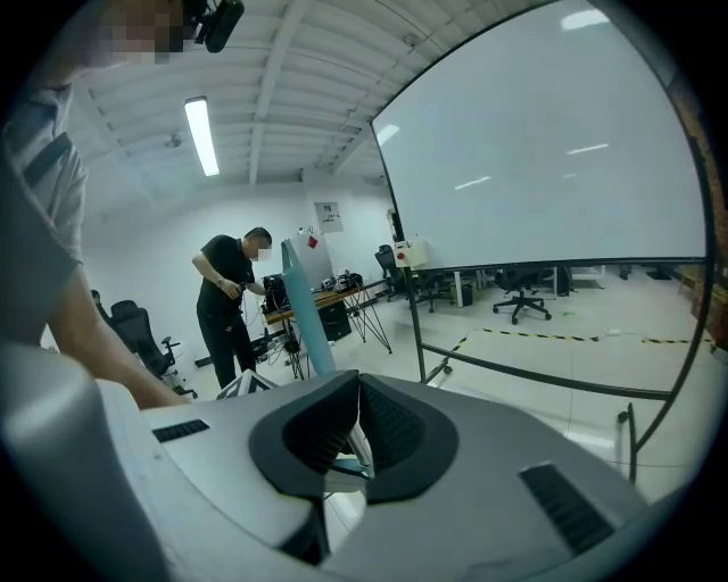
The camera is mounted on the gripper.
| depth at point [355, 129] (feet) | 6.6 |
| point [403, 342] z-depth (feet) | 5.8 |
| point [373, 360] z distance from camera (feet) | 5.2 |
